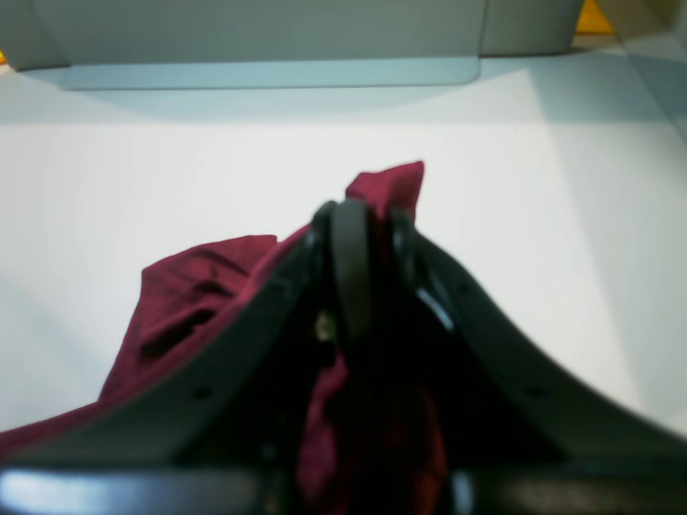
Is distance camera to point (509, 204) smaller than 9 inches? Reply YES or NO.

NO.

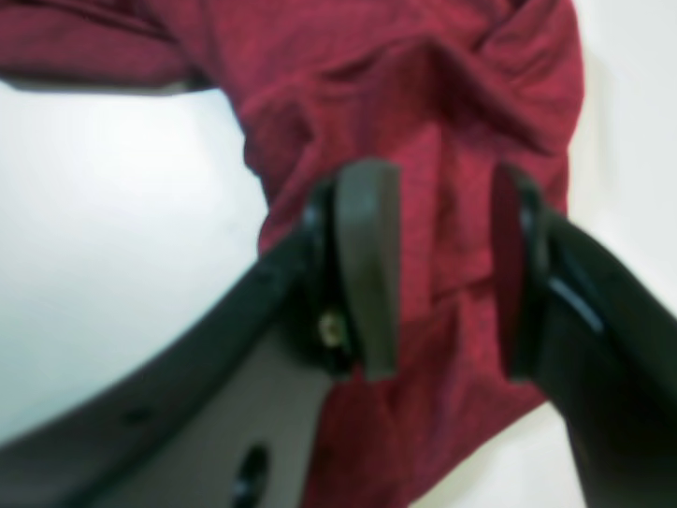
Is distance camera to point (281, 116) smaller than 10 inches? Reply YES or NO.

YES.

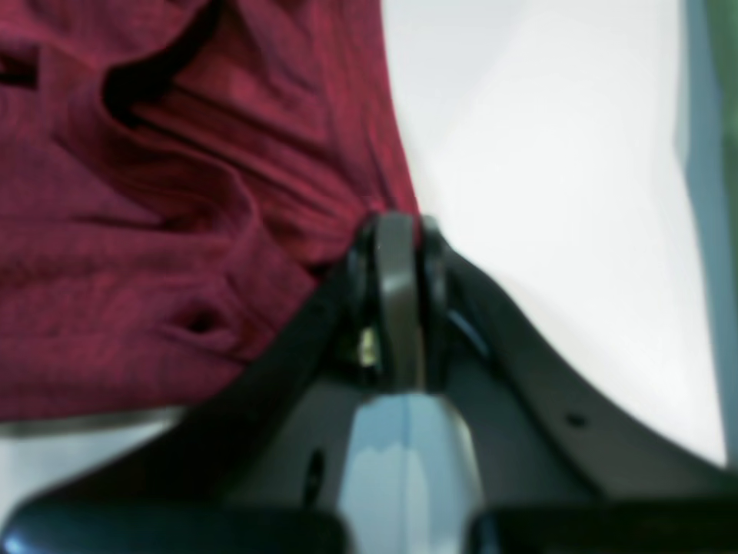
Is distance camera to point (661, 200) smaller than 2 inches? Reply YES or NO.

NO.

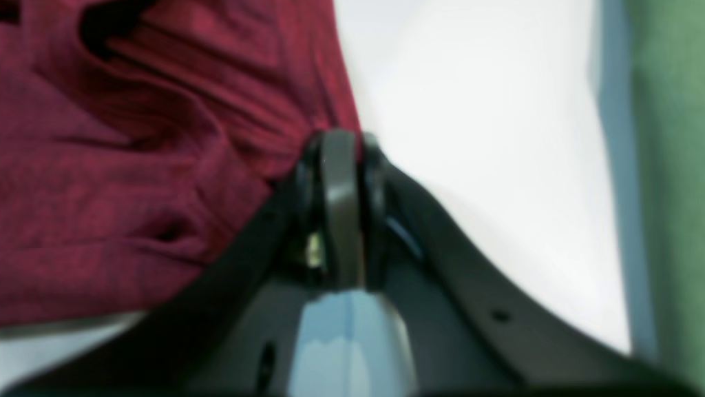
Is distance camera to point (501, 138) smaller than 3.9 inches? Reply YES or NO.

NO.

